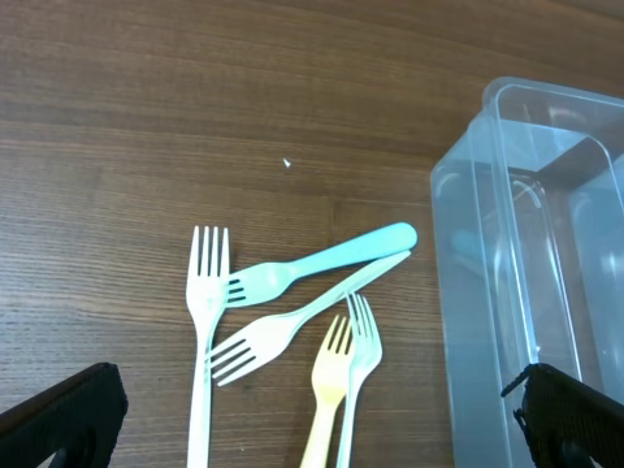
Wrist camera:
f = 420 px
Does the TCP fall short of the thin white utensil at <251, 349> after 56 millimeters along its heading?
Yes.
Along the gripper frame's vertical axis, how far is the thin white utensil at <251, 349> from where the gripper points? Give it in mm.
112 millimeters down.
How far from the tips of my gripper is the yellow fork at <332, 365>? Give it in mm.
188 millimeters.
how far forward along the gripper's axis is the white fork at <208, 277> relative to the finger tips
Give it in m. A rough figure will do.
0.17 meters.
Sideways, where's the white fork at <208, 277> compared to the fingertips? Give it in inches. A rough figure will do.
3 inches to the left.
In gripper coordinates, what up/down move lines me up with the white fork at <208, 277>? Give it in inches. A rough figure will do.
3 inches down.
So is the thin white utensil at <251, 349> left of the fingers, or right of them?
Left.
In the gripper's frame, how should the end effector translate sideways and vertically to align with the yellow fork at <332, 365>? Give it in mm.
6 millimeters to the right, then 126 millimeters down.
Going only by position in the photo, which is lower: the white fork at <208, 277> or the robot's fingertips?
The robot's fingertips.
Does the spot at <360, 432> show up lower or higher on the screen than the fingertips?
Lower.
